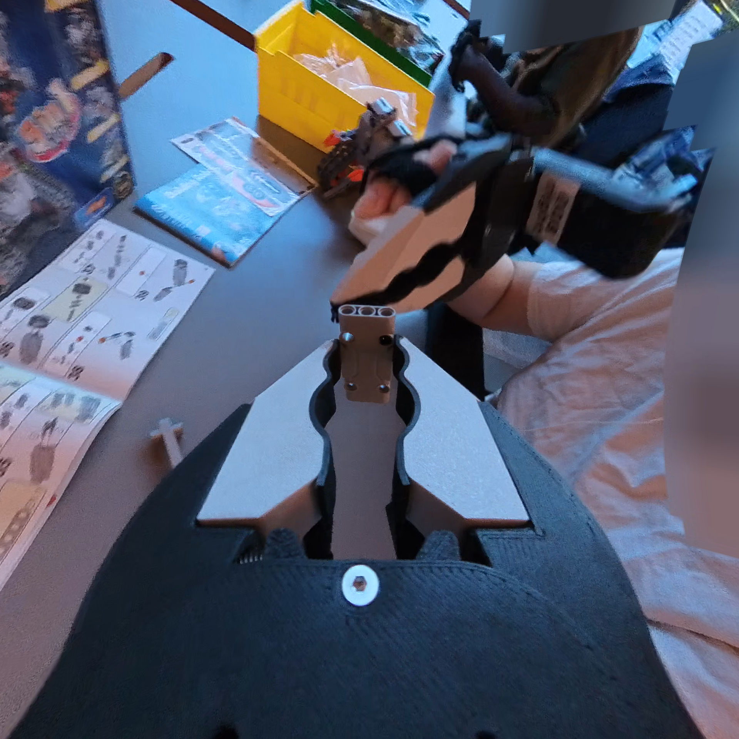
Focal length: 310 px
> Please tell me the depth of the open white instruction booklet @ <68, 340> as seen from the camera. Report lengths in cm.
27.9 cm
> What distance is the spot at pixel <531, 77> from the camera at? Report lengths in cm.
86.5 cm
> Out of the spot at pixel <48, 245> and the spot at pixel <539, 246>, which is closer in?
the spot at pixel <48, 245>
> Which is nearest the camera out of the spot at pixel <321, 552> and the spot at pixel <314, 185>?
the spot at pixel <321, 552>
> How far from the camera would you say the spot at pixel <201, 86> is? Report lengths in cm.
49.7 cm
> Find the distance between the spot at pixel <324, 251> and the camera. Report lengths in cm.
46.5 cm
